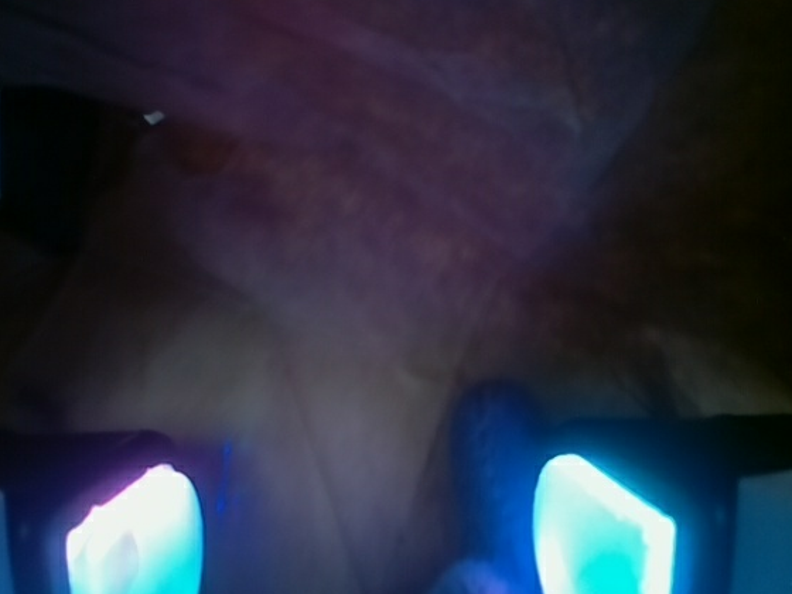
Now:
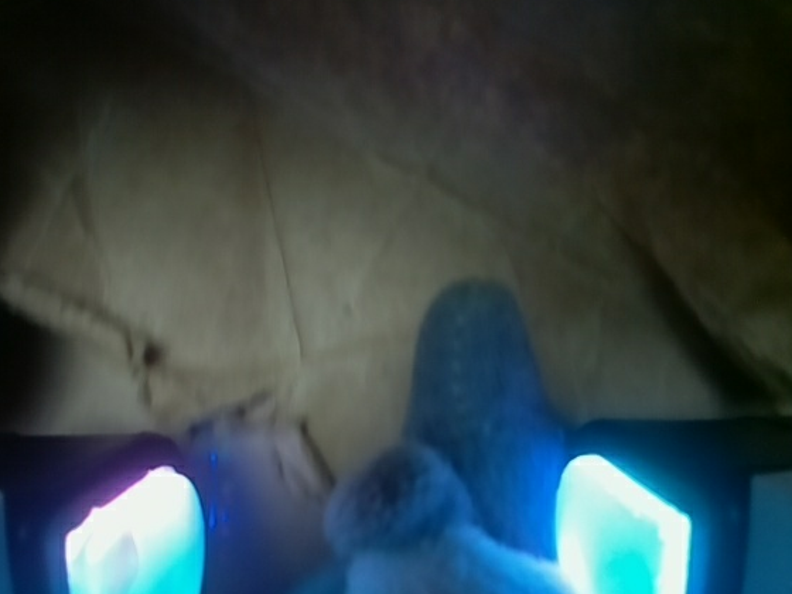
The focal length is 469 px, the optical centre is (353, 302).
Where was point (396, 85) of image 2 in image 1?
[414, 302]
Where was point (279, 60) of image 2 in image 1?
[301, 291]
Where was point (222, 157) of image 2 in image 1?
[260, 394]
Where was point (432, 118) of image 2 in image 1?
[450, 326]
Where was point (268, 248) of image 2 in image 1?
[317, 480]
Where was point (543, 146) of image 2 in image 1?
[557, 339]
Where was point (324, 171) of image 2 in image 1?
[358, 391]
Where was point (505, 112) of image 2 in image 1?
[518, 314]
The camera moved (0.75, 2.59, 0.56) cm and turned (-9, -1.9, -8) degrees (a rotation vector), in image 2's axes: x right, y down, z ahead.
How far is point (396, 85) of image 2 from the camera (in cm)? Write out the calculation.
Same point in image 1: (414, 302)
Lens distortion: small
With the camera's turn undone = (414, 302) rotated by (9, 1.9, 8) degrees = (435, 238)
Shift in y = 238 − 85 = 153 px
Pixels from centre = 238 − 302 = -64 px
Depth = (focal length × move down − pixels from centre × move ahead) ÷ shift = (469 × 2.59 − (-64) × 0.56) ÷ 153 = (1214.71 − (-35.84)) ÷ 153 = 1250.55 ÷ 153 = 8.2 cm
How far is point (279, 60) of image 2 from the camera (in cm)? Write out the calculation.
Same point in image 1: (301, 291)
Lens distortion: small
With the camera's turn undone = (301, 291) rotated by (9, 1.9, 8) degrees = (323, 211)
Shift in y = 211 − 60 = 151 px
Pixels from centre = 211 − 302 = -91 px
Depth = (focal length × move down − pixels from centre × move ahead) ÷ shift = (469 × 2.59 − (-91) × 0.56) ÷ 151 = (1214.71 − (-50.96)) ÷ 151 = 1265.67 ÷ 151 = 8.4 cm
